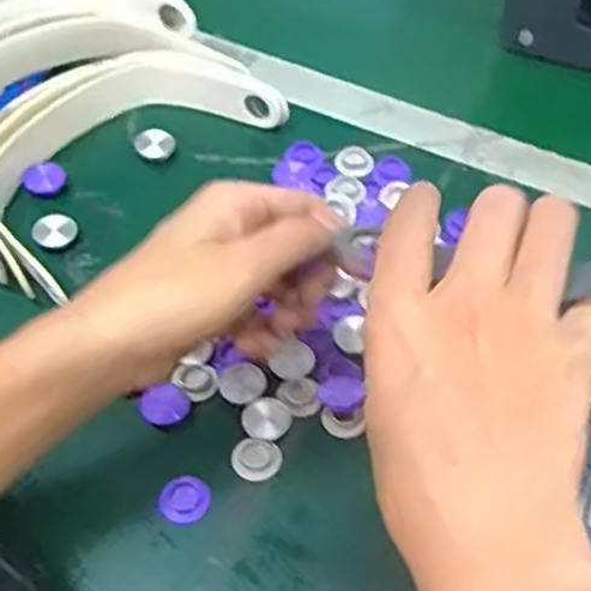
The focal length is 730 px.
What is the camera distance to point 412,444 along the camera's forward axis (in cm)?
22.3

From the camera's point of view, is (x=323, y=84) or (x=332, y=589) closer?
(x=332, y=589)

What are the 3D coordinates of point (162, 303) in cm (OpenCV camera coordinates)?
(-5.2, 0.5, 29.9)

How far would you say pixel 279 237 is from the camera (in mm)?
322

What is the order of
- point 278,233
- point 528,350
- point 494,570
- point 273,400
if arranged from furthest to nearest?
point 273,400 → point 278,233 → point 528,350 → point 494,570

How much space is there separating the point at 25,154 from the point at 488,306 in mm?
370

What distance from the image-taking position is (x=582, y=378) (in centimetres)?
22.9

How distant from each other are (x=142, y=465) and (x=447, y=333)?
216 mm

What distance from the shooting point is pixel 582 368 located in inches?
9.04

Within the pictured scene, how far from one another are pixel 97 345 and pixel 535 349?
0.170 metres

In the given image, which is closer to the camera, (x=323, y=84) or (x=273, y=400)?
(x=273, y=400)

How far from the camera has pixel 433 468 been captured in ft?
0.715

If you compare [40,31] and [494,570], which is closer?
[494,570]

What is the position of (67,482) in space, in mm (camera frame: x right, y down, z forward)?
(-116, 96, 374)

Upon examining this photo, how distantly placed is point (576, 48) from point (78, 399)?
0.458 metres

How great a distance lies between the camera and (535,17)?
579 mm

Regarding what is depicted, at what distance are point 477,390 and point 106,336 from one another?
15.2 cm

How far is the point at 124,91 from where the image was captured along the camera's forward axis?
21.19 inches

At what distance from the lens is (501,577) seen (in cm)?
20.4

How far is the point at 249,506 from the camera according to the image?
0.370 m

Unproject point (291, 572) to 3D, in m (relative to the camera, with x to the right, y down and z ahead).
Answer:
(-0.002, 0.137, 0.347)

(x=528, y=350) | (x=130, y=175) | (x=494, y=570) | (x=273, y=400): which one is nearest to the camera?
(x=494, y=570)

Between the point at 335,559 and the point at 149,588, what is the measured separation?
9.3 cm
